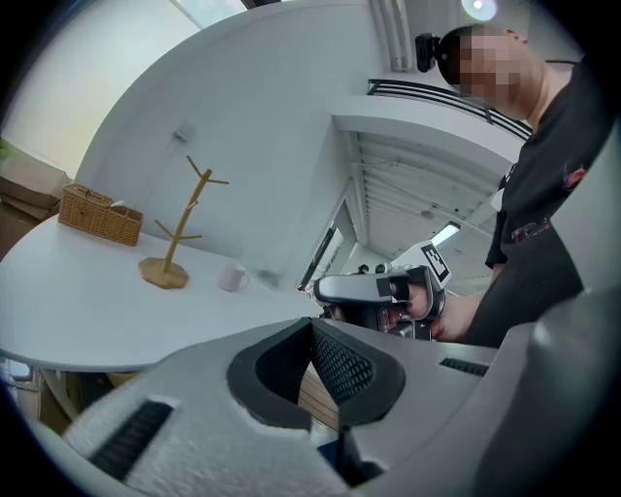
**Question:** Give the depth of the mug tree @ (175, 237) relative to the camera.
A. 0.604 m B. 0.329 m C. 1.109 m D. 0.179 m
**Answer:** B

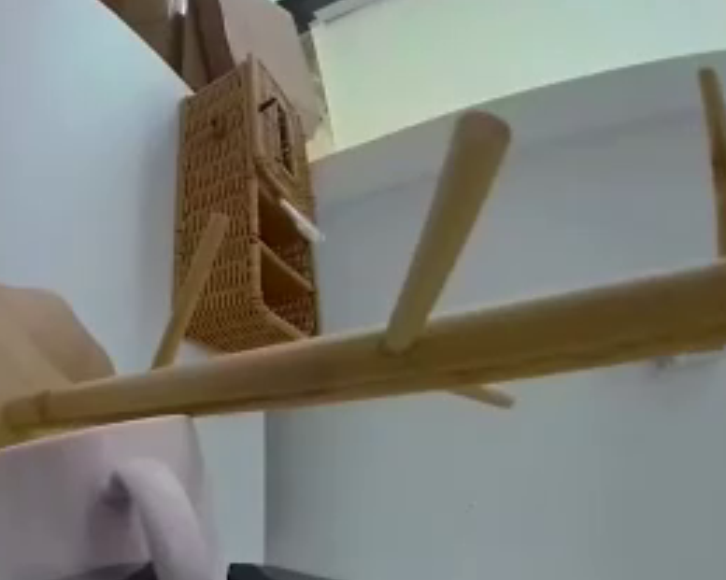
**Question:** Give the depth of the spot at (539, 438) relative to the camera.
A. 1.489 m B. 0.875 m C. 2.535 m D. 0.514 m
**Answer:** D

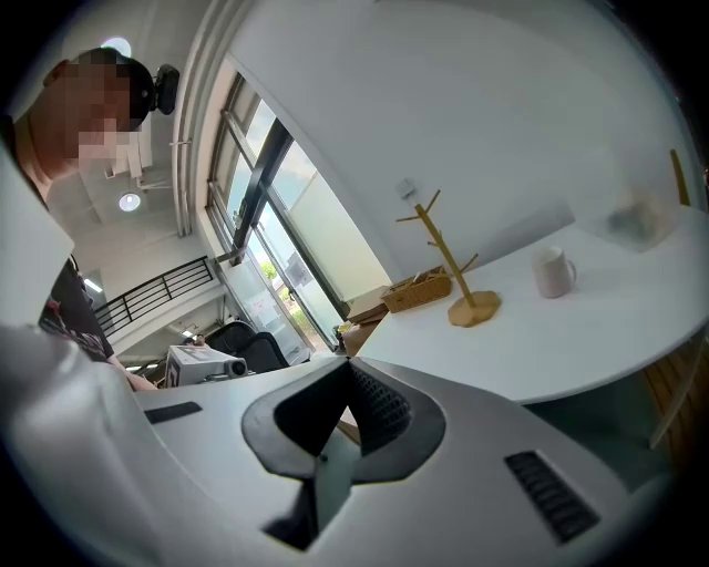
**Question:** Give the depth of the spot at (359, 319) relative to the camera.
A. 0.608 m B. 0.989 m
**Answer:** B

